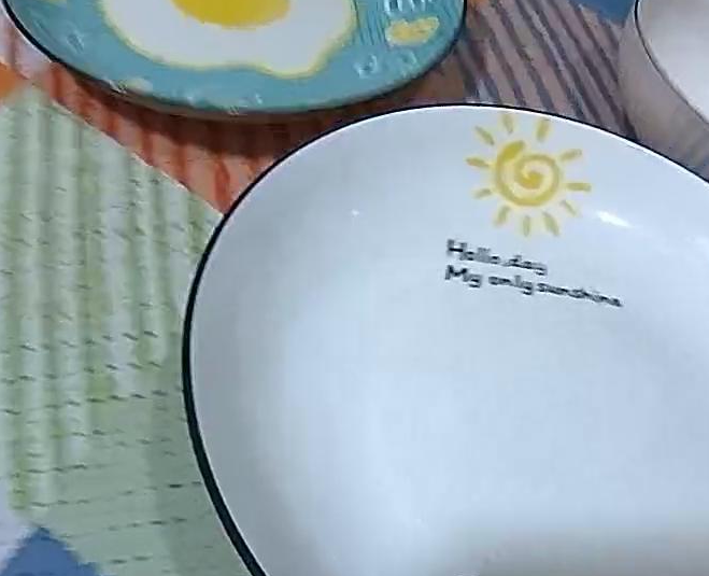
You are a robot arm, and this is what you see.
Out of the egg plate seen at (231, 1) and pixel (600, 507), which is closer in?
pixel (600, 507)

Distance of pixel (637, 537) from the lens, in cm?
17.6 centimetres

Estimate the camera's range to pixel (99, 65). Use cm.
29.1 centimetres

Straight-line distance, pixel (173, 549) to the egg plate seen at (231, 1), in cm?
23.1 centimetres

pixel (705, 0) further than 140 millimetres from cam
yes

